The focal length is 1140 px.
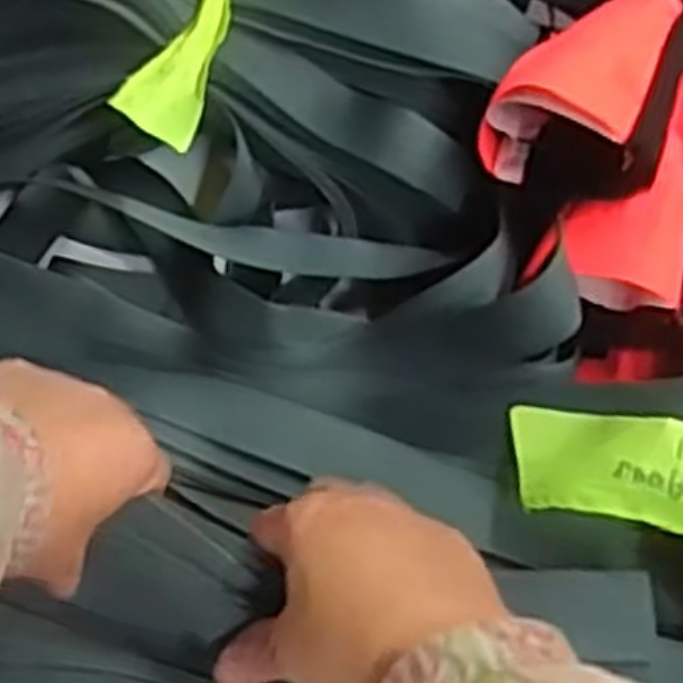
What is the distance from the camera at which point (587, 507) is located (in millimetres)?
551

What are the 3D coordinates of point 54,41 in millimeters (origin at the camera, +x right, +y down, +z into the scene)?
(-168, -176, 645)

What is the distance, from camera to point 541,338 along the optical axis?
0.58 m

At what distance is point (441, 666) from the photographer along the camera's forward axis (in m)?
0.36

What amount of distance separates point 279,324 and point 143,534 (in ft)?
0.60

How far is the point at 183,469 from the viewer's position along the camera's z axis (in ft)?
1.82

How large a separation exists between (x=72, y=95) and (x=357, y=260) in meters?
0.19

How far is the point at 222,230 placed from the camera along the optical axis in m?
0.65

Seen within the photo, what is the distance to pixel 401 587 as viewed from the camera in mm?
399

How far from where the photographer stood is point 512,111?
0.60 meters

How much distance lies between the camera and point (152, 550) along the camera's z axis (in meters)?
0.46

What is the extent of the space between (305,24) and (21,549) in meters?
0.40

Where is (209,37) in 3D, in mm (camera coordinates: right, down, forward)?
(-75, -174, 640)

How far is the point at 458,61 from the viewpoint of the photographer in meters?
0.67

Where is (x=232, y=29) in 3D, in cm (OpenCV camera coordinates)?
(-6.4, -18.3, 65.9)

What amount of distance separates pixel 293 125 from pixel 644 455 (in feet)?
0.87

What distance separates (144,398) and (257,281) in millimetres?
115
